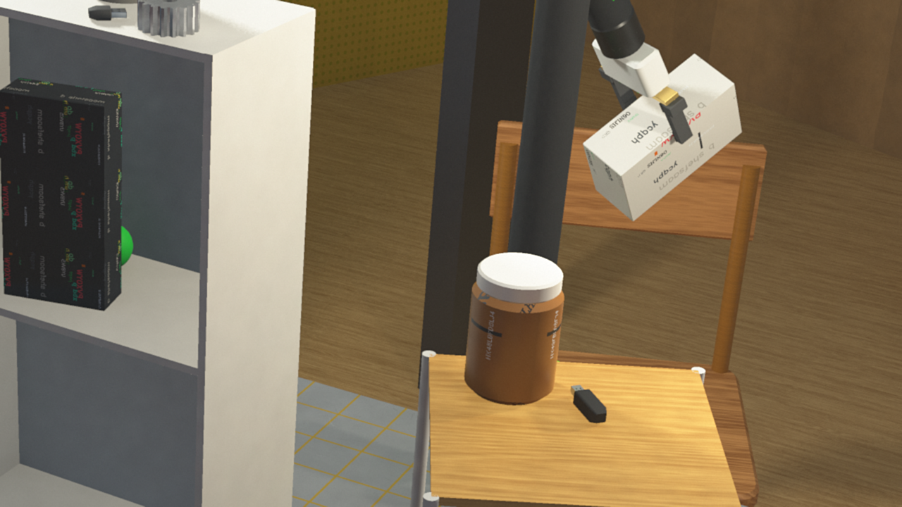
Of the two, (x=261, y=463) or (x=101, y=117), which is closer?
(x=101, y=117)

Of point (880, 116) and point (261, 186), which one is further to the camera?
point (880, 116)

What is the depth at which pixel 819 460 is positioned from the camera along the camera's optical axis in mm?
3579

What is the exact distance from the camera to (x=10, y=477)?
5.758 feet

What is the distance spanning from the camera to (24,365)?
1.731 metres

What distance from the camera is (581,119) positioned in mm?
5392

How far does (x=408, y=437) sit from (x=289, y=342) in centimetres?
37.9

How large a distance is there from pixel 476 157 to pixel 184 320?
205.7 centimetres

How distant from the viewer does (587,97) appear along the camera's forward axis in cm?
558.9

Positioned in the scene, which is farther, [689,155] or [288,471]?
[689,155]

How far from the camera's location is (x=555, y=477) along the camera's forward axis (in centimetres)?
127.8

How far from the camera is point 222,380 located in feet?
4.787

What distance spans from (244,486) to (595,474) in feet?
1.274

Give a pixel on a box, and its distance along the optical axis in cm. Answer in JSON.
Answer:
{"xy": [650, 146], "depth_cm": 193.8}

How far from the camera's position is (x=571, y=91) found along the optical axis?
164.7cm

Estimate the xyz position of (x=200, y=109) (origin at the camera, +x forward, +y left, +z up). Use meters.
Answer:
(1.536, 0.218, 0.125)

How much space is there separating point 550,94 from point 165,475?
0.519 m

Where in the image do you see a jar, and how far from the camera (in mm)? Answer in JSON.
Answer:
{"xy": [514, 329], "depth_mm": 1339}

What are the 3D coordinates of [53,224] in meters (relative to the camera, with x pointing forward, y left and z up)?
(1.490, 0.335, 0.024)
